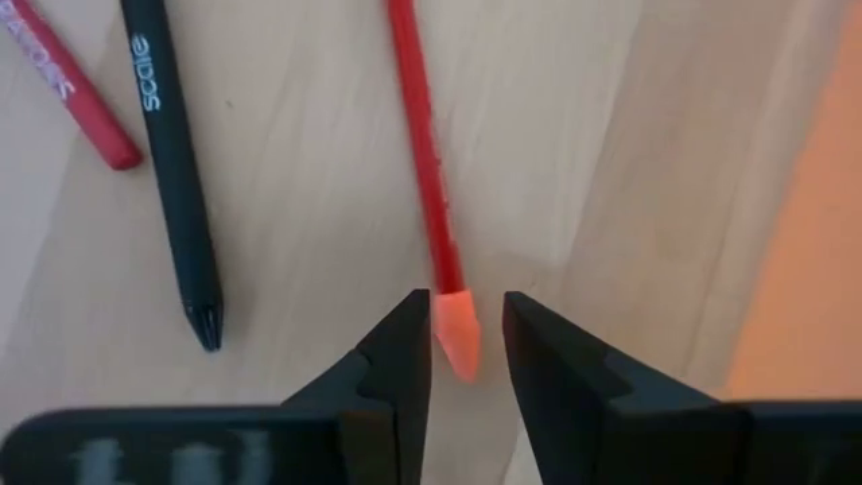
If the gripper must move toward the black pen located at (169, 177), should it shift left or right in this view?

Left.

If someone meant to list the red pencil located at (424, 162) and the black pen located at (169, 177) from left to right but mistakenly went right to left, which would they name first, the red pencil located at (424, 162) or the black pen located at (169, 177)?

The red pencil.

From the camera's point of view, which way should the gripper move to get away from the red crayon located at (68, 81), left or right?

Right.

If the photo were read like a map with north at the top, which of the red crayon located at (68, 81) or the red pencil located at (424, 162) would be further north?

The red crayon.

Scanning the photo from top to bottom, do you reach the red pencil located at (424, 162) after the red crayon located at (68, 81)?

Yes.

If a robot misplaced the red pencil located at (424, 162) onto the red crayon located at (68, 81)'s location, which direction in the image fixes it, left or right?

Right.

